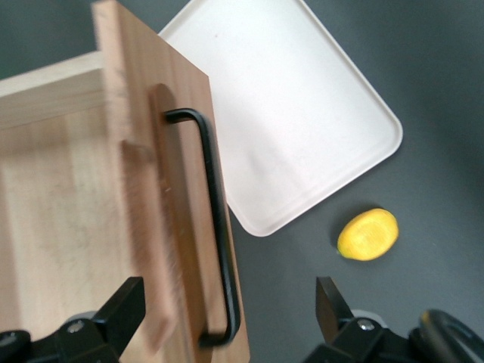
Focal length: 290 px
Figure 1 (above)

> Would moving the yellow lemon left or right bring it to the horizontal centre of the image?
left
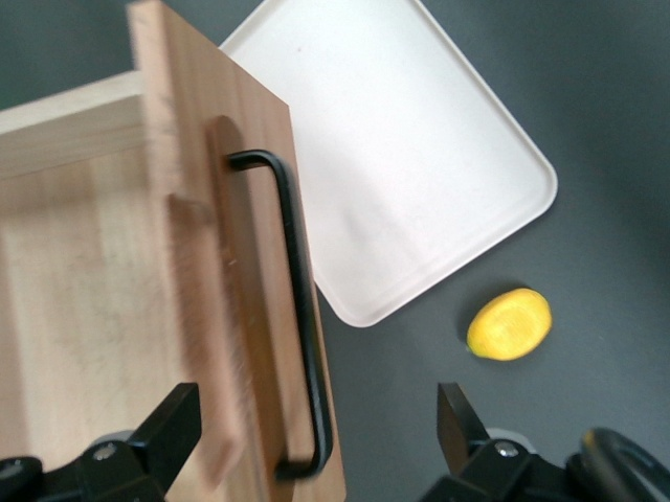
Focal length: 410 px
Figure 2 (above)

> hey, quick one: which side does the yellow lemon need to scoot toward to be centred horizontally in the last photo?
left
